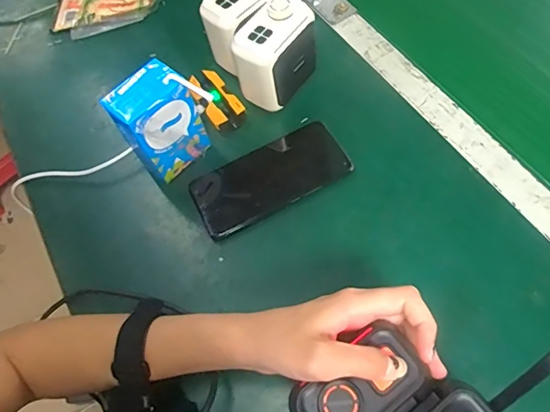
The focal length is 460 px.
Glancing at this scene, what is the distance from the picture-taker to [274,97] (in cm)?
47.9

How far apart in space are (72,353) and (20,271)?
3.952 ft

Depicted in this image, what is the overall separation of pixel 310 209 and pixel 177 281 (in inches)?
5.57

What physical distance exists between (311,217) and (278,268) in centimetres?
5.8

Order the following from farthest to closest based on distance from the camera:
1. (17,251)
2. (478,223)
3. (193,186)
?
(17,251) → (193,186) → (478,223)

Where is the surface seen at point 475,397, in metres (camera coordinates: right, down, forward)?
(0.121, 0.116, 0.280)

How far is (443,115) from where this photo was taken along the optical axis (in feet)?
1.57

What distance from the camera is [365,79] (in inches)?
20.31

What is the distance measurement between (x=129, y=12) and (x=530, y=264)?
0.56 m

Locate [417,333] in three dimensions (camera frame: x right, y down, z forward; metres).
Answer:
(0.088, 0.078, 0.283)

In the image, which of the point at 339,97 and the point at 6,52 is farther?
the point at 6,52

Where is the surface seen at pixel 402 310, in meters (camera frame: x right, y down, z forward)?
(0.081, 0.065, 0.290)

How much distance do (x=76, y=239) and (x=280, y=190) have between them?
0.696 ft

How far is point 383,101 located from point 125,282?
1.068 ft

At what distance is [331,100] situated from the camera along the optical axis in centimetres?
51.1

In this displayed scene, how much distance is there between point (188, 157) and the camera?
0.48 m

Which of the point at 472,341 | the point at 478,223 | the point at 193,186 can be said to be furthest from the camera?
the point at 193,186

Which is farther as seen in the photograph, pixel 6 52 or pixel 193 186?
pixel 6 52

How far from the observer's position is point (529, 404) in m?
0.36

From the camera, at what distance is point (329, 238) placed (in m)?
0.43

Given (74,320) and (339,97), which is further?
(339,97)

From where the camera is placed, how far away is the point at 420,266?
40.4 centimetres

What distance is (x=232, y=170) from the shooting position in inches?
18.77
